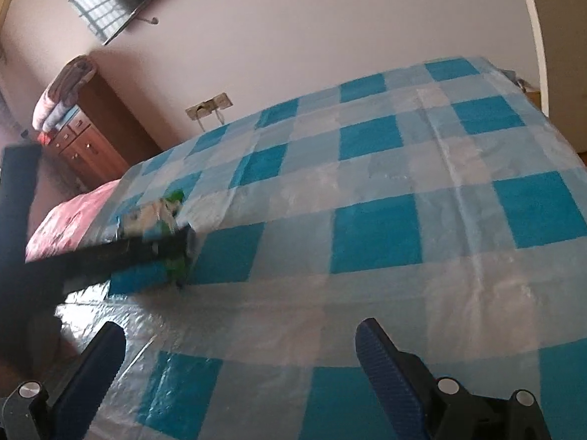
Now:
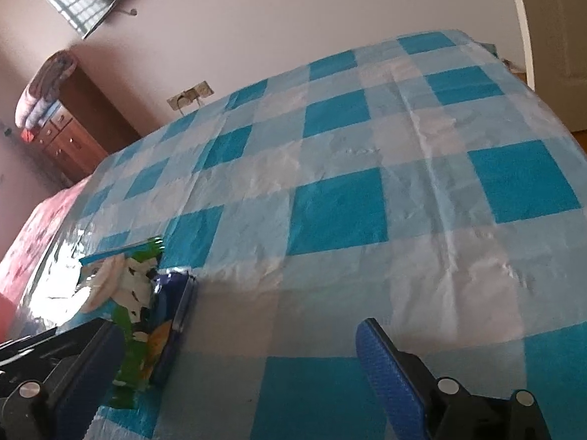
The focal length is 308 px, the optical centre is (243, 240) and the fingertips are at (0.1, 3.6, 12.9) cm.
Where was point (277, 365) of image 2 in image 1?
[324, 374]
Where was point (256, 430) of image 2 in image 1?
[304, 434]
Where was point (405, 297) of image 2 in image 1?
[439, 313]
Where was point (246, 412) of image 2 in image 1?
[294, 418]
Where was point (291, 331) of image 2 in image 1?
[337, 342]
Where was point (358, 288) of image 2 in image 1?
[398, 304]
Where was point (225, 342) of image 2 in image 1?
[271, 352]
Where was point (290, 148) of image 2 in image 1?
[327, 169]
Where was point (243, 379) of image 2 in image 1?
[290, 387]
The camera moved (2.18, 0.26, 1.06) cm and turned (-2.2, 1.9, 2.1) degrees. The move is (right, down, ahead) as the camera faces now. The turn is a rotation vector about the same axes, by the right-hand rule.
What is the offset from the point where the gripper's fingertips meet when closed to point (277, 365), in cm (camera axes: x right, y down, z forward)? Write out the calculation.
Same point in image 1: (324, 374)
Lens distortion: too large to triangulate
Estimated depth ≈ 13.0 cm
Right of the camera ≈ 1.5 cm
Down from the camera ≈ 5.6 cm
From the fingertips = (right, down, depth) - fingertips = (1.5, 5.6, 13.0) - (0.1, 3.6, 12.9) = (1.4, 2.0, 0.1) cm
Would the fingertips close on that exact spot? no
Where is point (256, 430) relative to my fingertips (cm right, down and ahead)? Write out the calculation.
Same point in image 1: (304, 434)
Lens distortion: too large to triangulate
Estimated depth ≈ 11.4 cm
Right of the camera ≈ 0.6 cm
Down from the camera ≈ 8.1 cm
From the fingertips = (right, down, depth) - fingertips = (0.6, 8.1, 11.4) - (0.1, 3.6, 12.9) = (0.5, 4.5, -1.5) cm
Would the fingertips close on that exact spot? no
